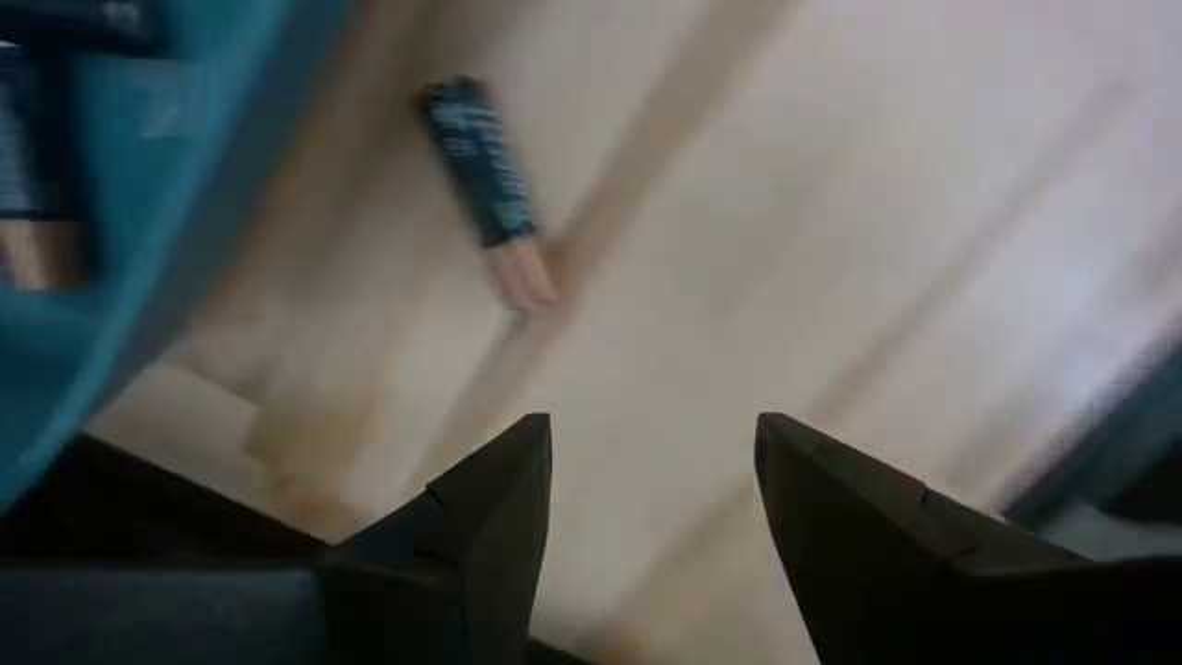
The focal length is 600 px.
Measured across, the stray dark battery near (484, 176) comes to 15 mm.
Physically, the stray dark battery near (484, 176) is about 55 mm in length.
